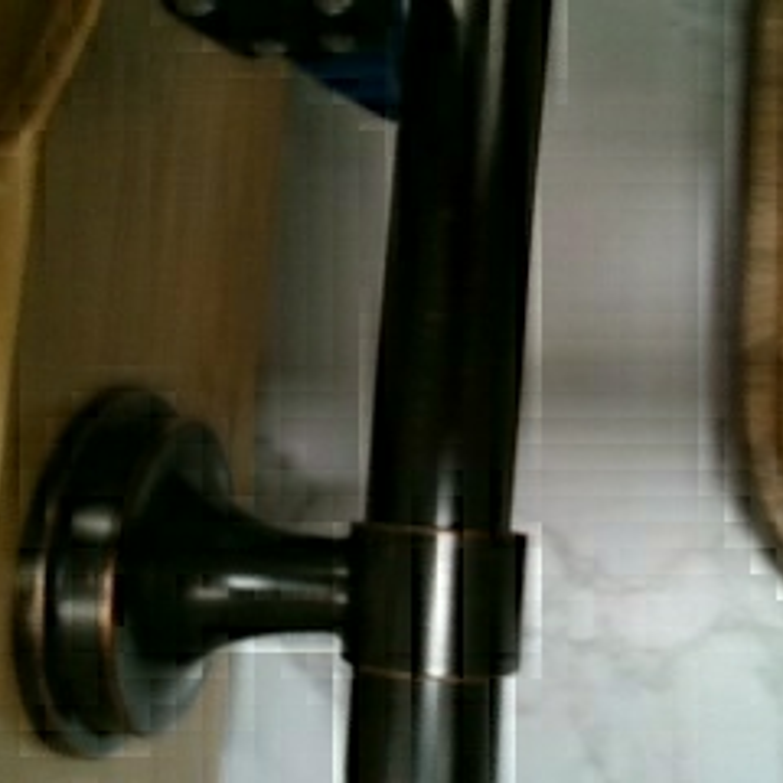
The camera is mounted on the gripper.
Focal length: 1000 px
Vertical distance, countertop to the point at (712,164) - 0.000m
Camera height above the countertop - 0.226m
